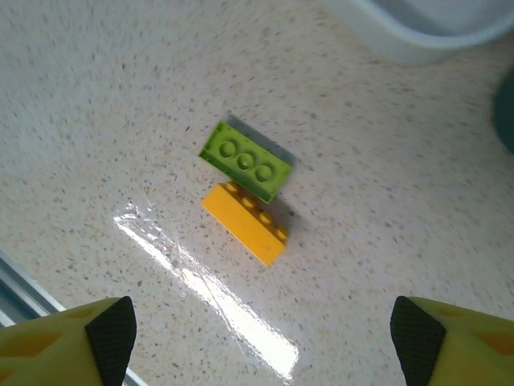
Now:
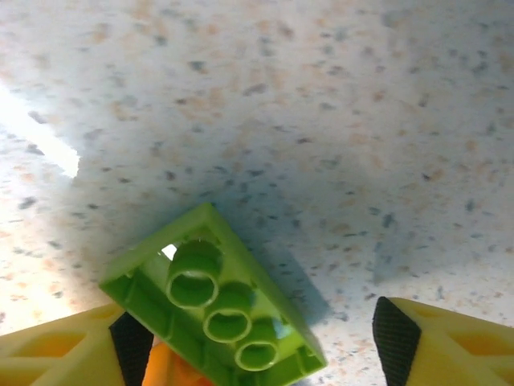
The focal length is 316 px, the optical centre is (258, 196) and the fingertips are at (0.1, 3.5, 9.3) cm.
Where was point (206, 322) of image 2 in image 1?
[236, 162]
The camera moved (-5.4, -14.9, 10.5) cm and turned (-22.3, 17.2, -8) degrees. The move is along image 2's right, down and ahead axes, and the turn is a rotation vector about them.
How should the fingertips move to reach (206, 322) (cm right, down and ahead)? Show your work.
Match in image 1: (236, 162)
Lens distortion: small
Corrected for the turn = (236, 162) rotated by (22.3, -17.2, 8) degrees = (140, 5)
Parallax in y = 5 − 322 = -317 px
Pixels from centre = 5 − 196 = -191 px
Depth = (focal length × move down − pixels from centre × move ahead) ÷ parallax = (316 × (-14.9) − (-191) × 10.5) ÷ (-317) = (-4708.4 − (-2005.5)) ÷ (-317) = -2702.9 ÷ (-317) = 8.5 cm
Right of the camera = (x − centre x) × depth ÷ focal length = (206 − 258) × 8.5 ÷ 316 = -1.4 cm
Down from the camera = (y − centre y) × depth ÷ focal length = (322 − 196) × 8.5 ÷ 316 = 3.4 cm
Offset = (right, down, depth) − fingertips = (-1.4, 3.4, 8.5) − (0.1, 3.5, 9.3) = (-1.5, -0.1, -0.8) cm
Between the fingers? yes
